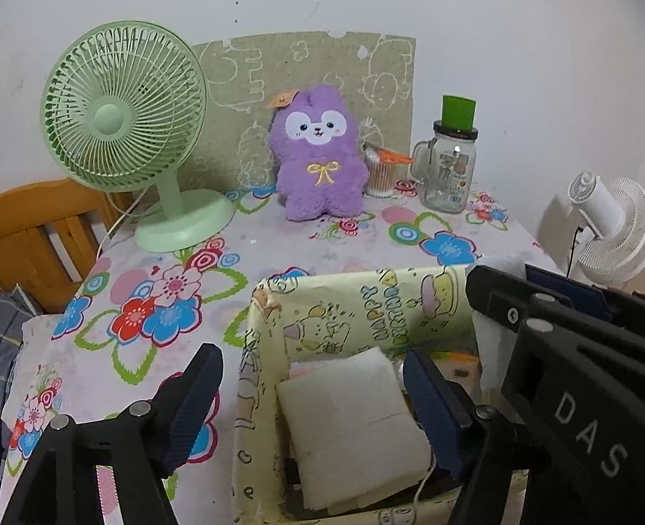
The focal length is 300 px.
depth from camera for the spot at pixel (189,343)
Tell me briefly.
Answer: 27.0 centimeters, roughly.
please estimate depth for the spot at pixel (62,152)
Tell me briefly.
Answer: I'd say 24.6 centimeters.
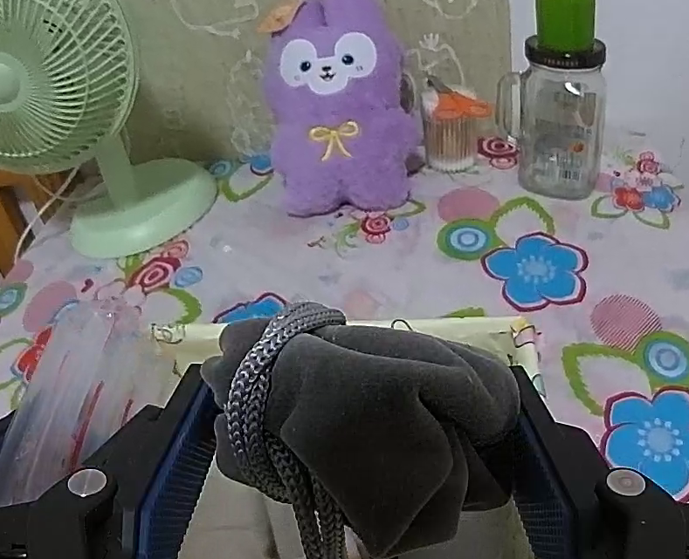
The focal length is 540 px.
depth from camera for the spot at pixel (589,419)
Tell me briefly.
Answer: 29.0 centimeters, roughly.
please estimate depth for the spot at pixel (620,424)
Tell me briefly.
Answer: I'd say 28.2 centimeters.
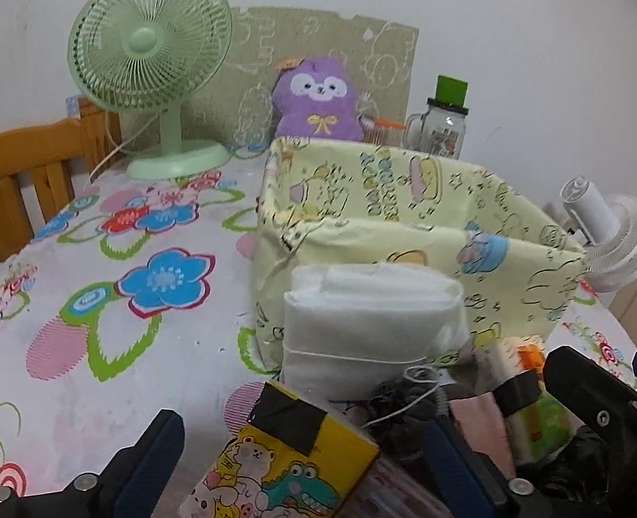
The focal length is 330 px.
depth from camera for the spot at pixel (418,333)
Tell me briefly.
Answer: 12.7 centimeters, roughly.
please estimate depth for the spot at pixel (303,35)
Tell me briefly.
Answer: I'd say 51.4 centimeters.
